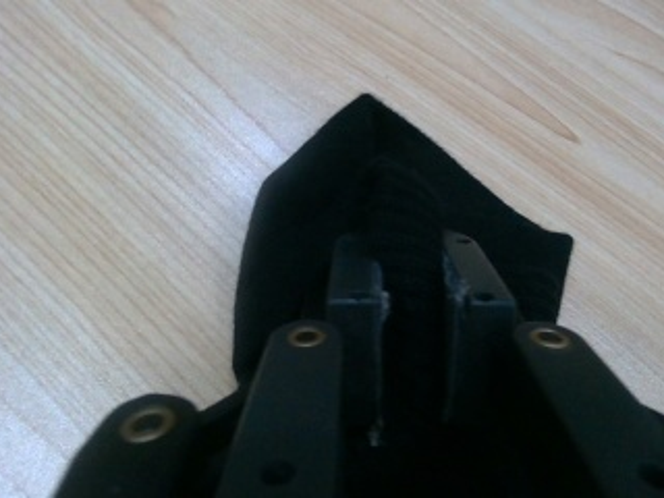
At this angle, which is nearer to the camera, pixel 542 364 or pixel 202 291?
pixel 542 364

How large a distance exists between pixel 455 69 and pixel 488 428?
117mm

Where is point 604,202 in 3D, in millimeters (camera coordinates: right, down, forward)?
(84, -14, 134)

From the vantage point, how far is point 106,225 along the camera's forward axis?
0.381 ft

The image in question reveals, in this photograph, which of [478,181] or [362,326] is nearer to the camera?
[362,326]

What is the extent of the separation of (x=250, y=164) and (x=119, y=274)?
4.4 centimetres

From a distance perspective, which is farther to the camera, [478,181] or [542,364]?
[478,181]

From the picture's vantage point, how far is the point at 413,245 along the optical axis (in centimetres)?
8.7

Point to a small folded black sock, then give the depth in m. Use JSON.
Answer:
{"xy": [312, 208], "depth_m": 0.098}

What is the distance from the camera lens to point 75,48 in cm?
13.5

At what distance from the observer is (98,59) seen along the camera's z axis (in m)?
0.134

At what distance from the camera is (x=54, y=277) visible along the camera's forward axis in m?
0.110

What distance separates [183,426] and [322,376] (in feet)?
0.063

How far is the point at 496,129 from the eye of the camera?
140 millimetres

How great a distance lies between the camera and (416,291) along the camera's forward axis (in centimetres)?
8.4

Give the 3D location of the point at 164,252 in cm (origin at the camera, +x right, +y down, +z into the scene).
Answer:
(-4.1, 0.1, 11.5)

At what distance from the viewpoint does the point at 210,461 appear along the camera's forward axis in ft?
0.206

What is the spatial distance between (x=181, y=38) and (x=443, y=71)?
83 millimetres
